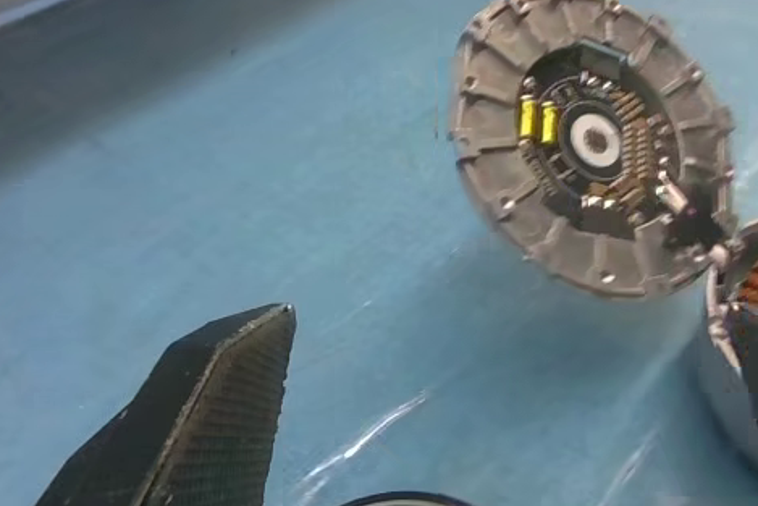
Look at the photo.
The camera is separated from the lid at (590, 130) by 174 mm.
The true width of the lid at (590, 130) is 89 mm.
